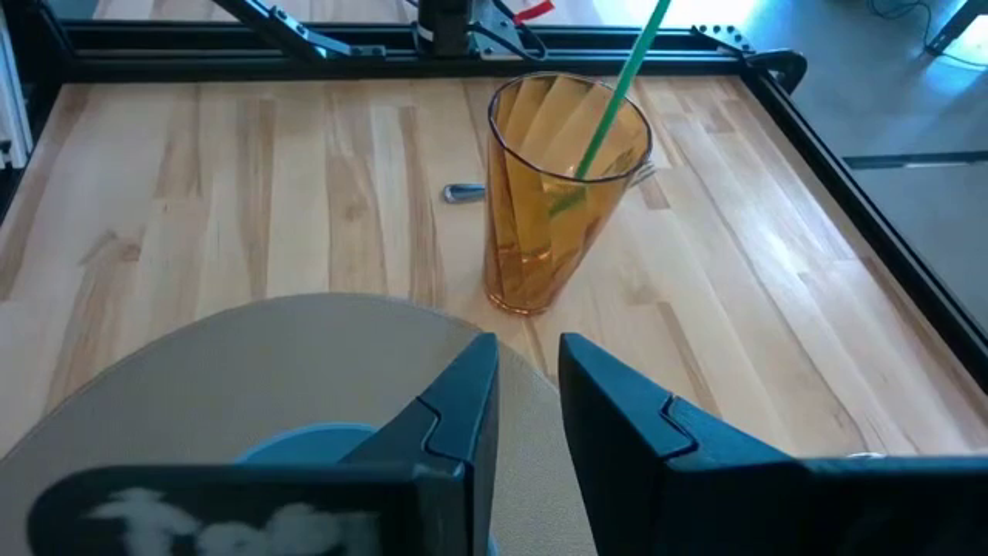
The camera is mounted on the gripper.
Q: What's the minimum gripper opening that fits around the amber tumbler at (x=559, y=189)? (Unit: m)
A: roughly 0.076 m
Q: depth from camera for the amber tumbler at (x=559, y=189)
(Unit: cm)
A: roughly 25.7 cm
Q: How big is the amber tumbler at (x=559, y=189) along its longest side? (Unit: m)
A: roughly 0.129 m
